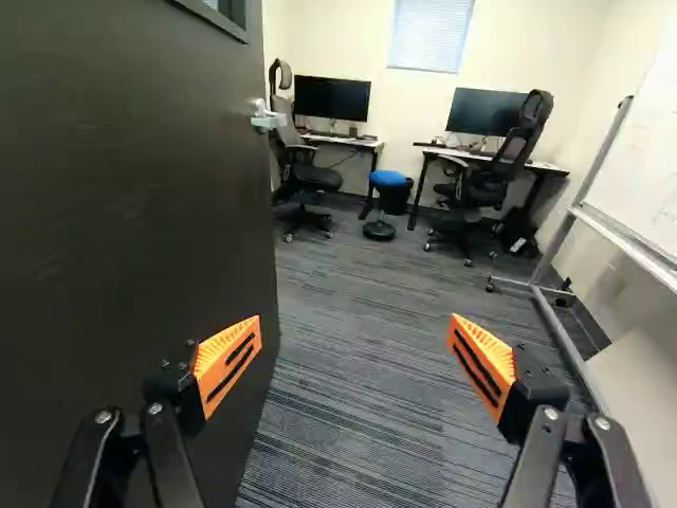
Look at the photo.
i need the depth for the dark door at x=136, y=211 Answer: 0.32 m
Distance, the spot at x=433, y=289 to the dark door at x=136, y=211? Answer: 1.73 m
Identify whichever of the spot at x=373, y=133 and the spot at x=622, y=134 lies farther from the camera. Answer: the spot at x=373, y=133
